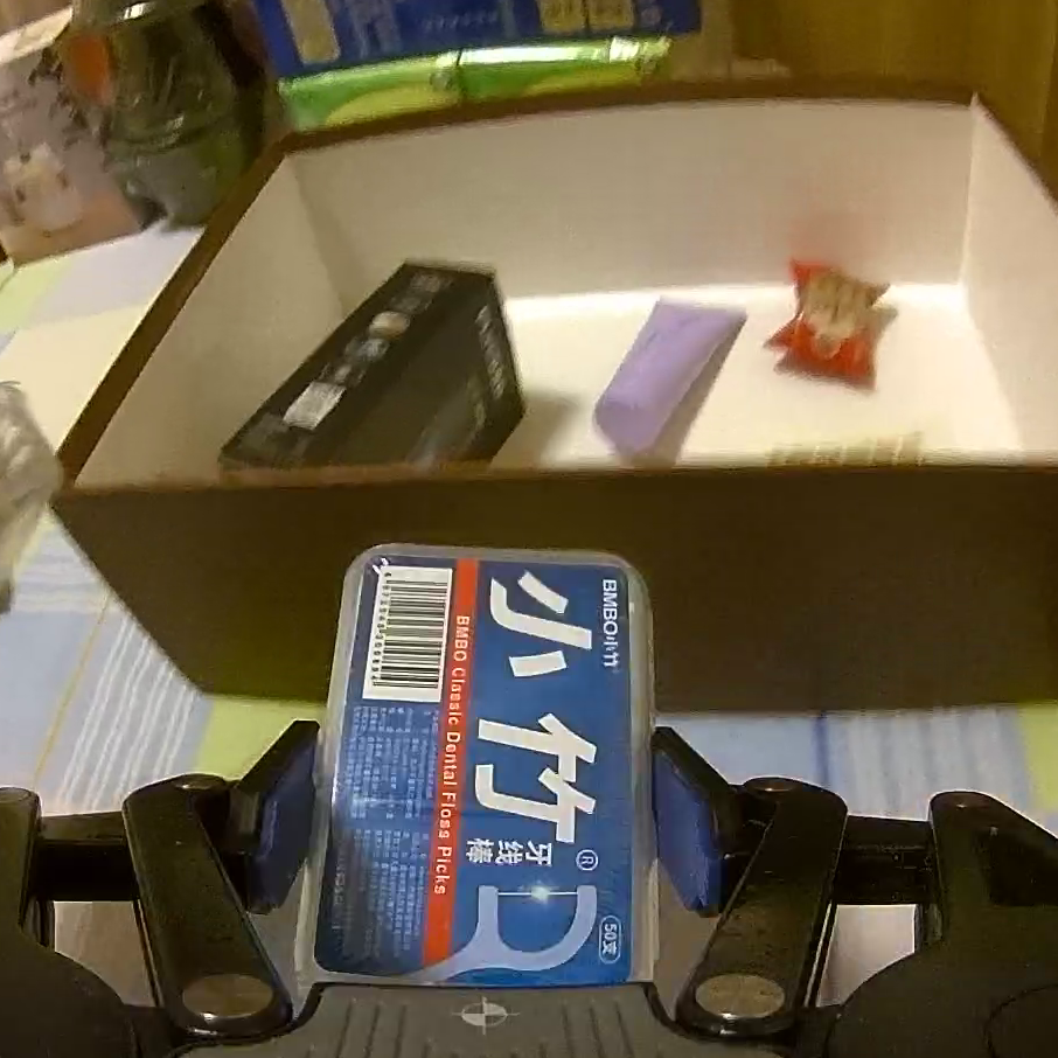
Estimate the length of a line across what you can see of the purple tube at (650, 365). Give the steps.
Actual size ~ 3.4 cm
Edge pixels: (627, 351), (694, 392)
Size in the image = sqrt((694 - 627)**2 + (392 - 351)**2) = 79 px
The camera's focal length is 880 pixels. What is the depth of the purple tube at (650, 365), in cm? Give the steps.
Distance from the camera = focal length * actual size / size in the image = 880 * 3.4 / 79 = 37.9 cm
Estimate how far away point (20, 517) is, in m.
0.188
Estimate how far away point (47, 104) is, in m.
0.528
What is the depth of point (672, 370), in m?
0.359
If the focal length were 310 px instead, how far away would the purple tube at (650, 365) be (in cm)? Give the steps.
Distance from the camera = focal length * actual size / size in the image = 310 * 3.4 / 79 = 13.3 cm
